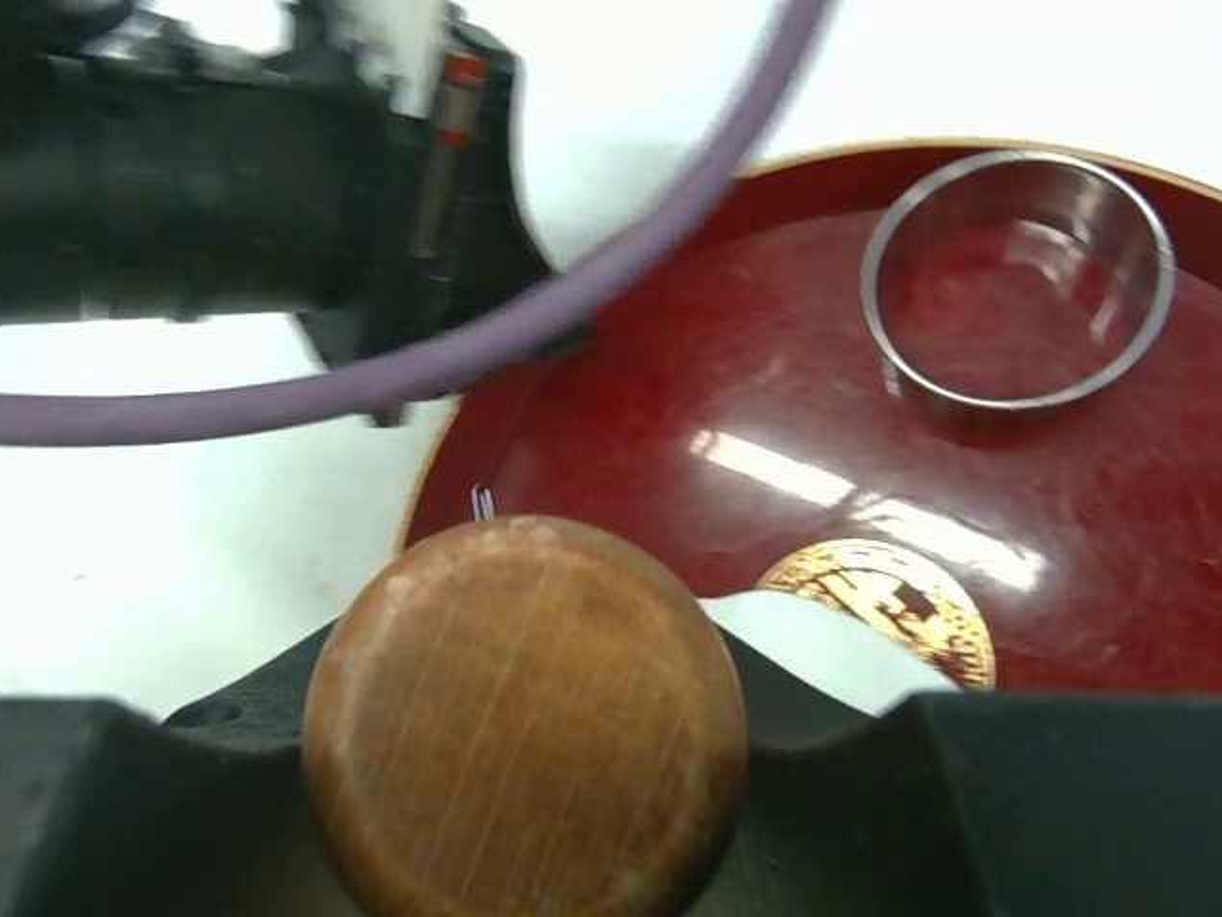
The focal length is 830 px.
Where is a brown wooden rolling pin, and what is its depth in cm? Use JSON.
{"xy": [526, 730], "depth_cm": 6.8}
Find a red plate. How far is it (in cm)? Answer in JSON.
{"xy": [1110, 549], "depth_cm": 22.1}
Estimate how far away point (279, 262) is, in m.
0.191
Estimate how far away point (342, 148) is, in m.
0.188
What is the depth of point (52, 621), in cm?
37.8
